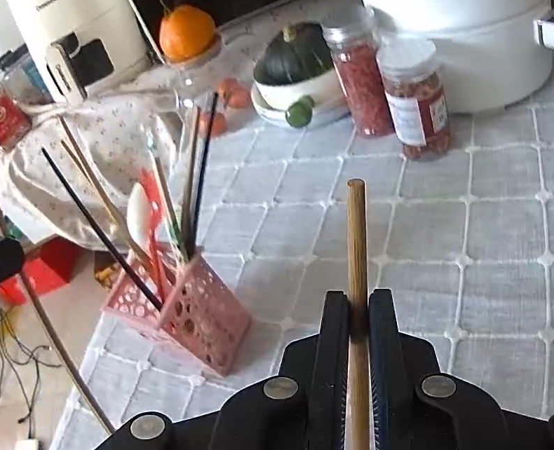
### What distance separates the spot at pixel (123, 103) from the spot at pixel (524, 126)? I need it in cm.
62.6 cm.

### Give a pixel on a white pot, and its distance along the optical axis in cm.
(463, 30), 35.6 cm

### What's nearer the camera in this picture, the pink perforated utensil holder or the spot at pixel (386, 28)?
The pink perforated utensil holder.

### Locate the grey checked cloth with one point.
(534, 233)

### How much larger is the depth of the spot at pixel (174, 231) than that of the spot at pixel (527, 411)? I need it in cm.
7.9 cm.

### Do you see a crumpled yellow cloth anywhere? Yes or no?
No.

